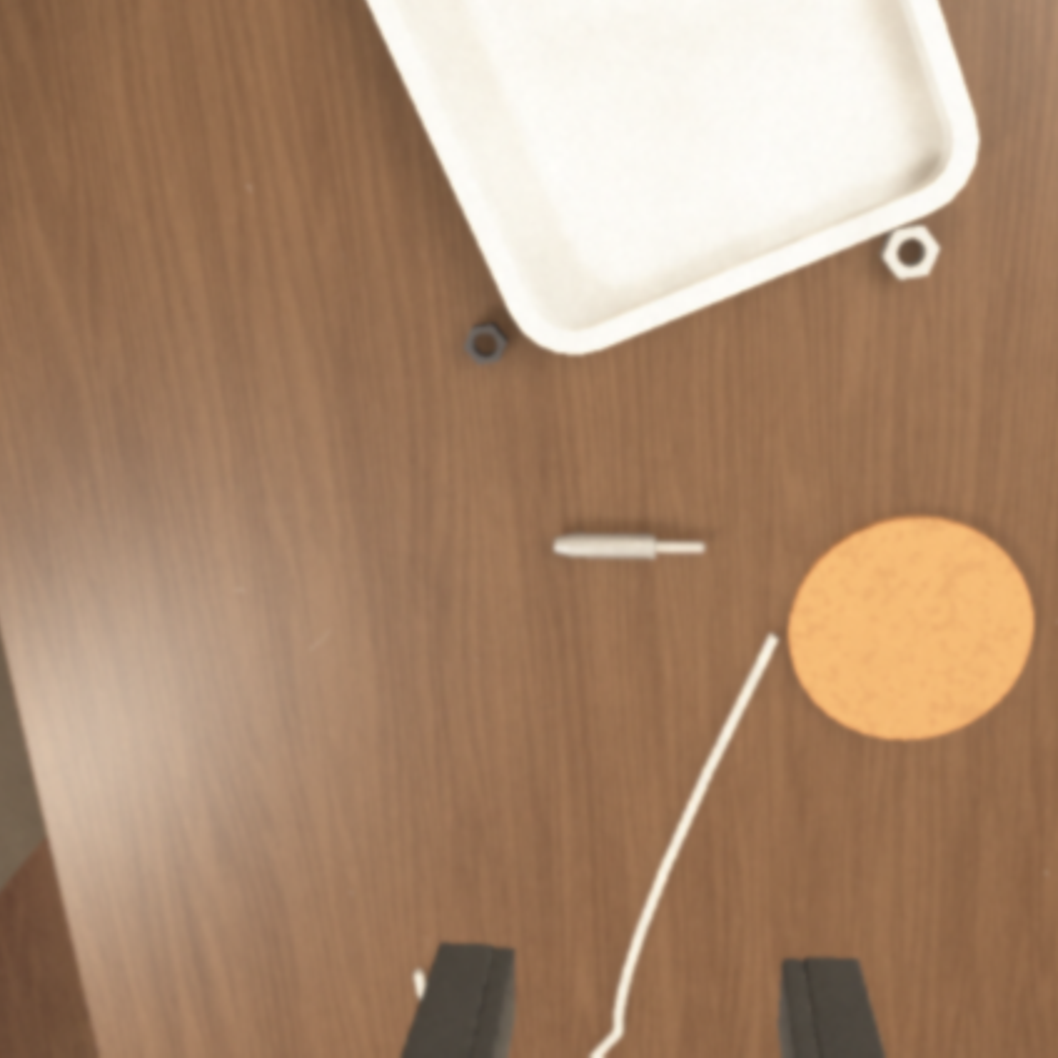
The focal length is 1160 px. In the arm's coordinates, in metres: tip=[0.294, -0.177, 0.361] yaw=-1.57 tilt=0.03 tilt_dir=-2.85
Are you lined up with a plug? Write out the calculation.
Plug: pixel (620, 545)
Going straight down, the gripper lands at: (659, 376)
Offset right in the picture ~ -0.012 m
Offset up in the picture ~ -0.061 m
Picture right, in the arm's axes = (cos(yaw), sin(yaw)) = (cos(-1.57), sin(-1.57)) = (0.001, -1.000)
Picture up, in the arm's axes = (-sin(yaw), cos(yaw)) = (1.000, 0.001)
Move = offset right * picture right + offset up * picture up = -0.012 * (0.001, -1.000) + (-0.061) * (1.000, 0.001) = (-0.061, 0.012) m
Target = tip + move = (0.294, -0.177) + (-0.061, 0.012) = (0.233, -0.165) m
Length of the move = sqrt((-0.061)**2 + 0.012**2) = 0.062 m
Lined up (within 0.02 m)? 0.062 >= 0.02, so no
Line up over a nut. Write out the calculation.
Nut: pixel (482, 355)
Going straight down, the gripper lands at: (659, 376)
Offset right in the picture ~ -0.061 m
Offset up in the picture ~ 0.006 m
Picture right, in the arm's axes = (cos(yaw), sin(yaw)) = (cos(-1.57), sin(-1.57)) = (0.001, -1.000)
Picture up, in the arm's axes = (-sin(yaw), cos(yaw)) = (1.000, 0.001)
Move = offset right * picture right + offset up * picture up = -0.061 * (0.001, -1.000) + 0.006 * (1.000, 0.001) = (0.006, 0.061) m
Target = tip + move = (0.294, -0.177) + (0.006, 0.061) = (0.300, -0.116) m
Length of the move = sqrt(0.006**2 + 0.061**2) = 0.061 m
Lined up to begin with (within 0.02 m)? 0.061 >= 0.02, so no
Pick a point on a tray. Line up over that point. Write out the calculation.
Tray: pixel (660, 68)
Going straight down, the gripper lands at: (659, 376)
Offset right in the picture ~ -0.003 m
Offset up in the picture ~ 0.103 m
Picture right, in the arm's axes = (cos(yaw), sin(yaw)) = (cos(-1.57), sin(-1.57)) = (0.001, -1.000)
Picture up, in the arm's axes = (-sin(yaw), cos(yaw)) = (1.000, 0.001)
Move = offset right * picture right + offset up * picture up = -0.003 * (0.001, -1.000) + 0.103 * (1.000, 0.001) = (0.103, 0.003) m
Target = tip + move = (0.294, -0.177) + (0.103, 0.003) = (0.397, -0.174) m
Length of the move = sqrt(0.103**2 + 0.003**2) = 0.103 m
Lined up to begin with (within 0.02 m)? 0.103 >= 0.02, so no
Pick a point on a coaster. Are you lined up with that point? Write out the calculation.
Coaster: pixel (909, 627)
Going straight down, the gripper lands at: (659, 376)
Offset right in the picture ~ 0.097 m
Offset up in the picture ~ -0.092 m
Picture right, in the arm's axes = (cos(yaw), sin(yaw)) = (cos(-1.57), sin(-1.57)) = (0.001, -1.000)
Picture up, in the arm's axes = (-sin(yaw), cos(yaw)) = (1.000, 0.001)
Move = offset right * picture right + offset up * picture up = 0.097 * (0.001, -1.000) + (-0.092) * (1.000, 0.001) = (-0.092, -0.097) m
Target = tip + move = (0.294, -0.177) + (-0.092, -0.097) = (0.202, -0.274) m
Length of the move = sqrt((-0.092)**2 + (-0.097)**2) = 0.134 m
Lined up (within 0.02 m)? 0.134 >= 0.02, so no
